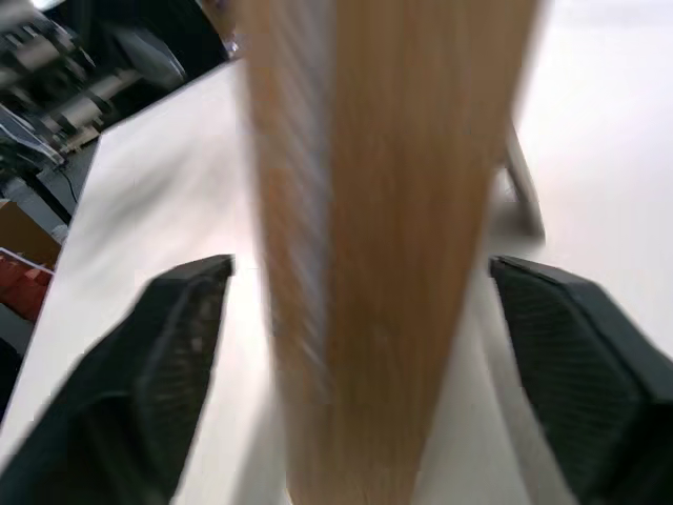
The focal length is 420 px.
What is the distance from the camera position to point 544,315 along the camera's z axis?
0.252ft

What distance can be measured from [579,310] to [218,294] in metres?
0.067

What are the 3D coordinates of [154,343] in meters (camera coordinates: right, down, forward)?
(-0.027, 0.014, 0.062)

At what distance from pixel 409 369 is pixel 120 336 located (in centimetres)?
5.1

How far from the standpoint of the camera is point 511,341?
0.089 meters

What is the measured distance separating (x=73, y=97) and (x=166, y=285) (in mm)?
172

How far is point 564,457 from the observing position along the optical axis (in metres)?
0.071

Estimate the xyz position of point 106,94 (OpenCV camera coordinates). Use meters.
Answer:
(-0.110, -0.077, 0.202)

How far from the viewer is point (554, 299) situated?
73 millimetres

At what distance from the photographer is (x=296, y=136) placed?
0.066 m

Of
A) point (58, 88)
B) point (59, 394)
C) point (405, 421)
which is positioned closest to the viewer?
point (59, 394)

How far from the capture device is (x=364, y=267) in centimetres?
7.1

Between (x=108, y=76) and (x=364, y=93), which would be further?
(x=108, y=76)

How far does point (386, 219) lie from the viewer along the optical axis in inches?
2.72

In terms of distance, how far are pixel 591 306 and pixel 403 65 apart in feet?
0.161

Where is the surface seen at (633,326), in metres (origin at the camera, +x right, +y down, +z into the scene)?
(0.047, 0.012, 0.064)

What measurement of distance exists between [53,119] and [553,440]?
228 mm

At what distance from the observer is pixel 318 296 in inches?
2.86

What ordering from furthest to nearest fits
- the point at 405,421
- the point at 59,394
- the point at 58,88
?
the point at 58,88
the point at 405,421
the point at 59,394

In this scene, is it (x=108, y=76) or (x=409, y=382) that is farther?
(x=108, y=76)

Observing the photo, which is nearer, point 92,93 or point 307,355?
point 307,355

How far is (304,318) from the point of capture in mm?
75
